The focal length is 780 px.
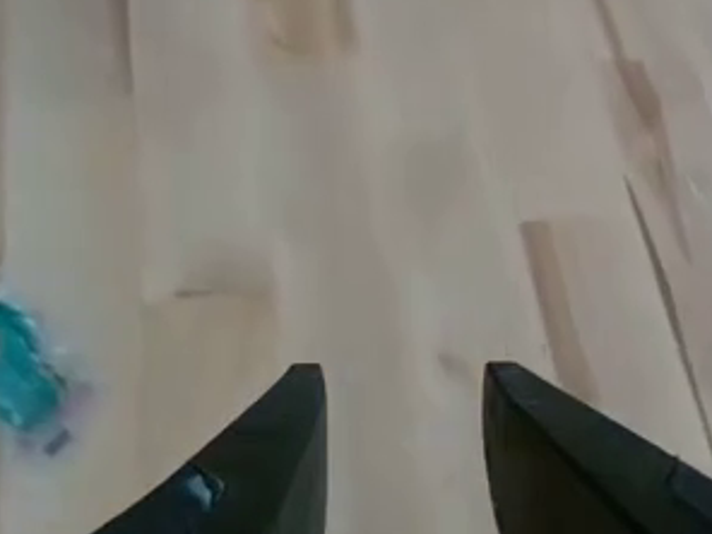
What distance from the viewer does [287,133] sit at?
288mm

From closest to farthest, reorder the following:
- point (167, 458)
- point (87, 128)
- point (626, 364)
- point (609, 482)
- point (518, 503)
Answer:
point (609, 482) → point (518, 503) → point (167, 458) → point (626, 364) → point (87, 128)

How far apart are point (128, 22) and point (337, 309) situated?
0.468 ft

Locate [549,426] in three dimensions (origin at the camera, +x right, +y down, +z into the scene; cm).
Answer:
(2.1, 1.7, 8.4)

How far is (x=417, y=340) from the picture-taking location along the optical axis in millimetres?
259

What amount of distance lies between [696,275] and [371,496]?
0.137 metres

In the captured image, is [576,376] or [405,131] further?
[405,131]

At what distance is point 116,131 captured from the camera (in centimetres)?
28.4

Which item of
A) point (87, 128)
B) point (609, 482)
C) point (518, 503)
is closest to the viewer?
point (609, 482)

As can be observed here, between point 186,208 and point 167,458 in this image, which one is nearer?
point 167,458

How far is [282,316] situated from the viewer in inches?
10.23

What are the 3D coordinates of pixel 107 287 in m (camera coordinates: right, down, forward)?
(-0.083, 0.007, 0.260)

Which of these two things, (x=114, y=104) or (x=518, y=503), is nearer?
(x=518, y=503)

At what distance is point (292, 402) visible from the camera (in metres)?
0.090

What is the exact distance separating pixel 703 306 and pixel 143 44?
0.226 meters

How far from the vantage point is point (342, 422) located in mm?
247

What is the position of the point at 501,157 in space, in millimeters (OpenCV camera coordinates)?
(53, -40, 289)

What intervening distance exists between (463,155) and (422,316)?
2.57 inches

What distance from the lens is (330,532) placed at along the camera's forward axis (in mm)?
234

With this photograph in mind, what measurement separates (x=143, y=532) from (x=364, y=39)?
0.883ft

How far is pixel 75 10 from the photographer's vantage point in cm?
30.5

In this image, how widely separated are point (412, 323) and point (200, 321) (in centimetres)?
7.0

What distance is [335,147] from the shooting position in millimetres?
286
